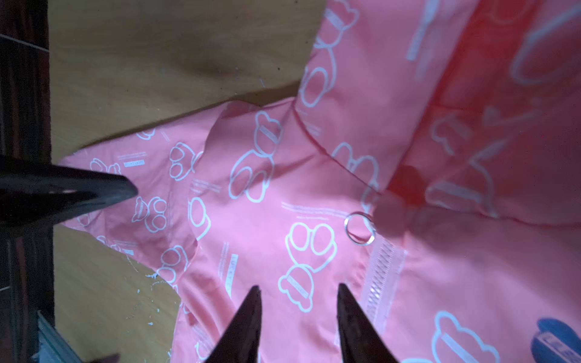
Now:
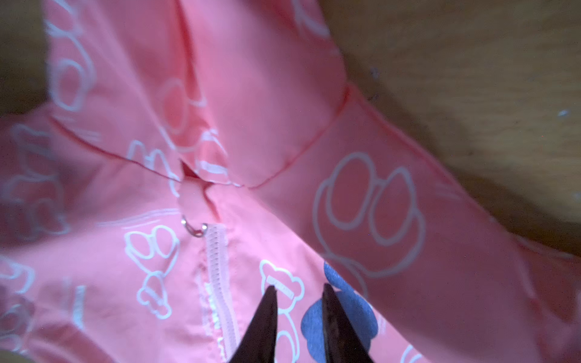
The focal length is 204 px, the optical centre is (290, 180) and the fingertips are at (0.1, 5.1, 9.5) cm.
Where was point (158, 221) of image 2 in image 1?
[326, 220]
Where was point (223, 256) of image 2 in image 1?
[390, 283]
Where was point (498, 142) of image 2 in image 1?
out of view
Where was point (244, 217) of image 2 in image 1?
[444, 253]
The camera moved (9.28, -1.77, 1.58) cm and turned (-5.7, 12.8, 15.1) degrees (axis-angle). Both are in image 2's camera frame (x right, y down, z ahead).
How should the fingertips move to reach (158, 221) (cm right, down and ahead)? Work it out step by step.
Same point in image 1: (326, 220)
Lens distortion: small
Corrected for the turn = (326, 220) rotated by (5.7, -12.8, -15.1) degrees = (287, 194)
Shift in x = 287 - 158 = 129 px
Pixels from centre = 287 - 290 = -3 px
Depth = (focal length * move right - pixels from centre * move ahead) / shift = (204 * 9.28 - (-3) * 1.58) / 129 = (1893.12 - (-4.74)) / 129 = 1897.86 / 129 = 14.7 cm
Right of the camera ≈ -9.5 cm
Down from the camera ≈ 2.8 cm
From the fingertips = (right, down, depth) - fingertips = (-9.5, 2.8, 14.7) - (0.1, 5.1, 9.5) = (-9.6, -2.3, 5.2) cm
Would closing now pinch that exact spot? no
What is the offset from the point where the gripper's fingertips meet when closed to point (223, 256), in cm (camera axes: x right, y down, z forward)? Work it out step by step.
Same point in image 1: (390, 283)
Lens distortion: small
Corrected for the turn = (390, 283) rotated by (5.7, -12.8, -15.1) degrees = (354, 231)
Shift in x = 354 - 223 = 131 px
Pixels from centre = 354 - 290 = 64 px
Depth = (focal length * move right - pixels from centre * move ahead) / shift = (204 * 9.28 - 64 * 1.58) / 131 = (1893.12 - 101.12) / 131 = 1792 / 131 = 13.7 cm
Right of the camera ≈ -4.5 cm
Down from the camera ≈ 4.8 cm
From the fingertips = (right, down, depth) - fingertips = (-4.5, 4.8, 13.7) - (0.1, 5.1, 9.5) = (-4.6, -0.3, 4.2) cm
Would closing now pinch that exact spot? no
